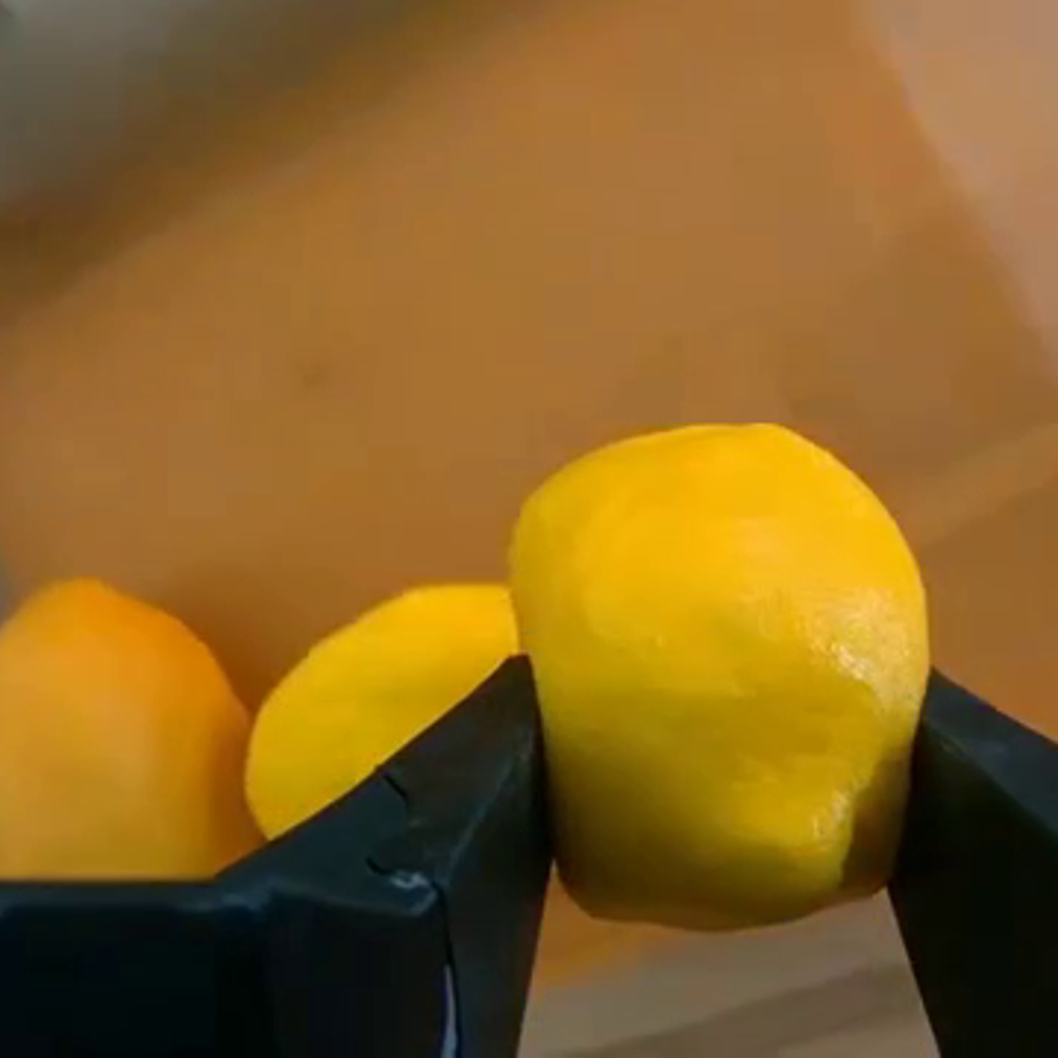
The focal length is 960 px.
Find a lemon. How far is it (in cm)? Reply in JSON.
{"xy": [718, 589], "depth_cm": 8.4}
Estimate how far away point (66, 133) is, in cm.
19.0
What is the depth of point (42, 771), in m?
0.165
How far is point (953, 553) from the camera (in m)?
0.185
